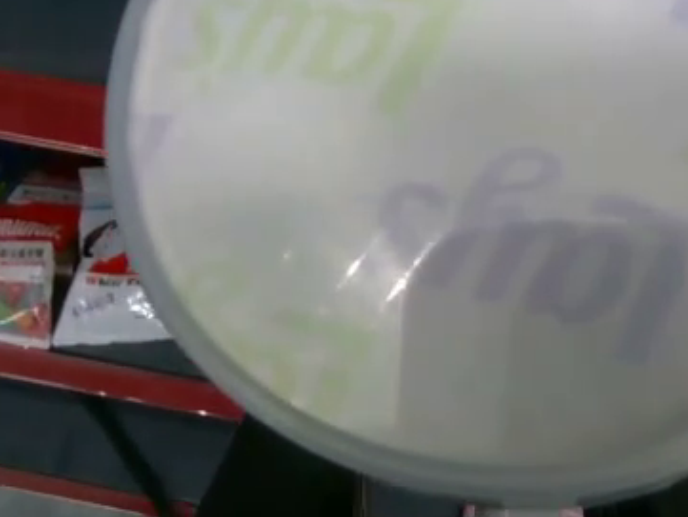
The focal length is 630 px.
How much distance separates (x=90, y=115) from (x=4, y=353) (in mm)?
485

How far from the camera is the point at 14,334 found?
73.1 centimetres

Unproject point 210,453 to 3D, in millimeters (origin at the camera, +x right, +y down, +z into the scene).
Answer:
(-214, 319, 1058)

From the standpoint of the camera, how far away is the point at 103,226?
75.6 cm

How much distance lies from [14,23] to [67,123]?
70 mm

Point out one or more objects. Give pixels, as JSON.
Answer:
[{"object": "chip can", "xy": [500, 193]}]

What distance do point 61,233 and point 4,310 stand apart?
0.102 metres

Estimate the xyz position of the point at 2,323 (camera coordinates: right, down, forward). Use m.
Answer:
(-0.373, 0.071, 0.734)

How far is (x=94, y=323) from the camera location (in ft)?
2.377

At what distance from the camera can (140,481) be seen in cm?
103.3

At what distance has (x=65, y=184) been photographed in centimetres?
80.8

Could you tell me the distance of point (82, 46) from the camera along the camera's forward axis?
362 millimetres

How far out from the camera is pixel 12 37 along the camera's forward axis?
14.46 inches

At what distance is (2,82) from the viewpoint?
1.179ft
